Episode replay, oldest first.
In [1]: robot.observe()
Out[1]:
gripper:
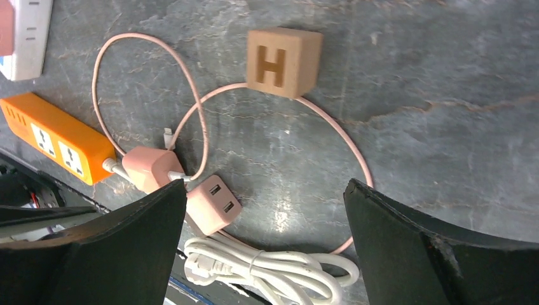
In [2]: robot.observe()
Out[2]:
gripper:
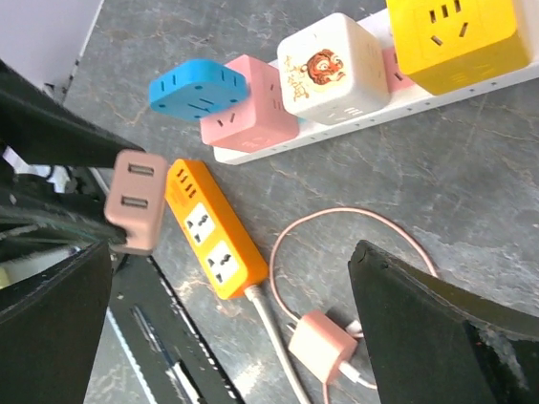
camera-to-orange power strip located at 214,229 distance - 40.9 centimetres.
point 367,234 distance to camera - 34.8 centimetres.
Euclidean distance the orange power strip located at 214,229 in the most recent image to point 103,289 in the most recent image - 27.4 centimetres.
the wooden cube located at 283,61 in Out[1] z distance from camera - 13.3 centimetres.
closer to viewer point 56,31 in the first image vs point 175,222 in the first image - Point 175,222 in the first image.
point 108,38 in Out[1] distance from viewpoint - 23.1 centimetres.
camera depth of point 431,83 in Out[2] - 26.4 centimetres.
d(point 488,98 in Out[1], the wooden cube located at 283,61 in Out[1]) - 9.6 centimetres.
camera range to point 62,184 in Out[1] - 42.4 centimetres.
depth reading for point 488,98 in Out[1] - 12.4 centimetres.
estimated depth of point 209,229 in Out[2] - 41.5 centimetres.
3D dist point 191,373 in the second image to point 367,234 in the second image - 26.6 centimetres.
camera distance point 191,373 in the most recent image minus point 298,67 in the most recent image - 17.6 centimetres.
